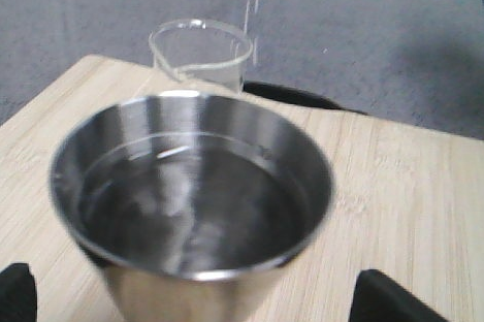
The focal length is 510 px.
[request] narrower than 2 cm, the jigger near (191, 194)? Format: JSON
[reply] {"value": false}
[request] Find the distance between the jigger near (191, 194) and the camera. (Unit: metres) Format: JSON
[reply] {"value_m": 0.111}
